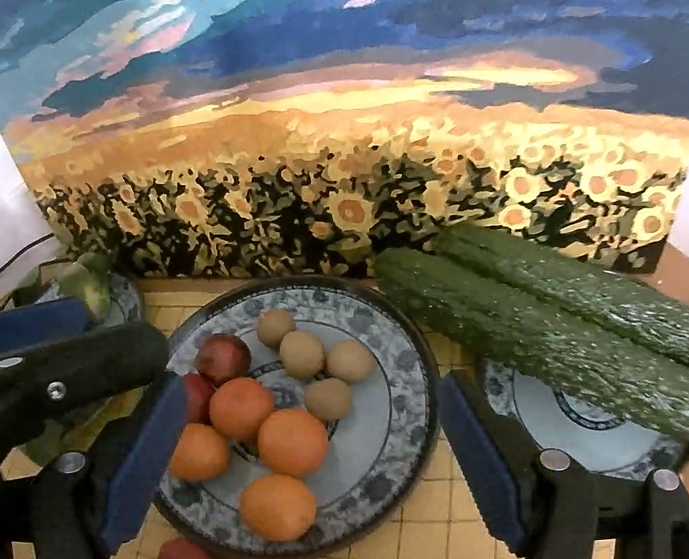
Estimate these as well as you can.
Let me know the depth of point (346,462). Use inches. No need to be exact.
8 inches.
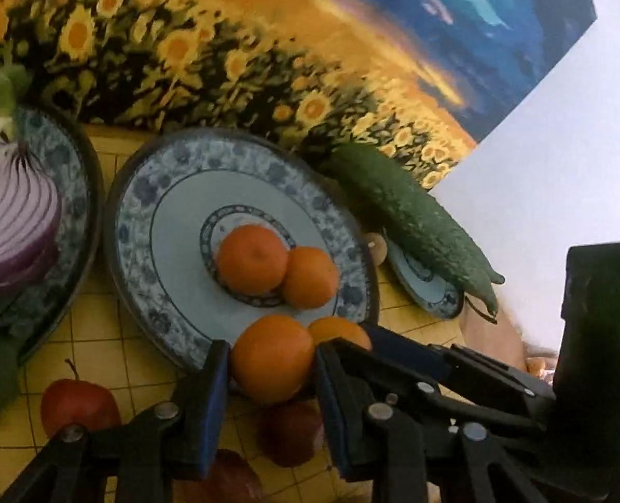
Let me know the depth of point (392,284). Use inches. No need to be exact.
11 inches.
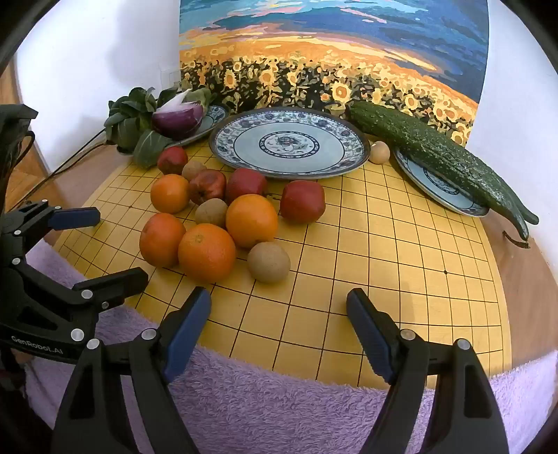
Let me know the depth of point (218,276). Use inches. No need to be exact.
4 inches.
